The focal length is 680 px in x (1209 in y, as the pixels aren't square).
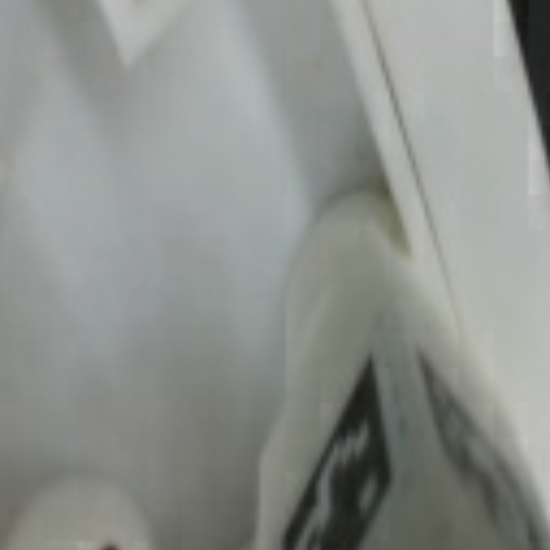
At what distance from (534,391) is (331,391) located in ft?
0.141

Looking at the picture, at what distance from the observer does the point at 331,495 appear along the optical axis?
0.297 feet

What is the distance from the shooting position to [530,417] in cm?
12.3

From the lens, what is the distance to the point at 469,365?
0.377ft

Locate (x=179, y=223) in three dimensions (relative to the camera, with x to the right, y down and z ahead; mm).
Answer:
(-19, -6, 142)

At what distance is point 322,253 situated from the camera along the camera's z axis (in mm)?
132

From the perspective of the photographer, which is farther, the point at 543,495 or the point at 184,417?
the point at 184,417

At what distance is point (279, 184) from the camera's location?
0.464 feet

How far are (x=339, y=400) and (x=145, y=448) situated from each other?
6.4cm

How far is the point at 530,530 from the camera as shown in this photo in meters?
0.092

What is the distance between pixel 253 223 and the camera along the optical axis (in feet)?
0.468

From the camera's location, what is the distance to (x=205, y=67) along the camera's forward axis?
137 mm

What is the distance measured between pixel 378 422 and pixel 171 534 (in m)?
0.080

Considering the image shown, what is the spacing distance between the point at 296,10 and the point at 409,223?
0.119 ft

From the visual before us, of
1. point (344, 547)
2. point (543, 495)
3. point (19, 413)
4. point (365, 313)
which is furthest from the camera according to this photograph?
point (19, 413)

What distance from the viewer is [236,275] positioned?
0.145 m

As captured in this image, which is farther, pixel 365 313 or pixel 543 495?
pixel 543 495

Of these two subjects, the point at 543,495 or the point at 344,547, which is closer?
the point at 344,547

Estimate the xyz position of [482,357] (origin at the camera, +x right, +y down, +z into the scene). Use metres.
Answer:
(0.037, 0.008, 0.120)

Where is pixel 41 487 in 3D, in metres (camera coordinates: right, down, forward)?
(-0.048, 0.025, 0.152)

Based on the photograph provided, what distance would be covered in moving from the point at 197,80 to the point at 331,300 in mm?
39

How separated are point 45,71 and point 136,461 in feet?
0.159

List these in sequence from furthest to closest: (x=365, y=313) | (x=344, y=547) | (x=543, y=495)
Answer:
(x=543, y=495) → (x=365, y=313) → (x=344, y=547)
